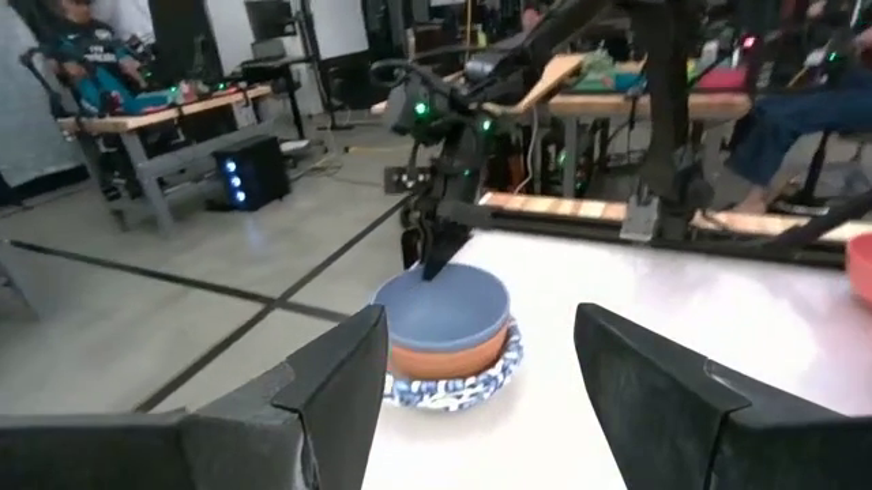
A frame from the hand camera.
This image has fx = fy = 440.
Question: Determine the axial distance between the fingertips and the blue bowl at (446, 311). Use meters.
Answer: 0.379

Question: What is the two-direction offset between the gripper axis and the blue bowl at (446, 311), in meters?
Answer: left: 0.005, down: 0.197

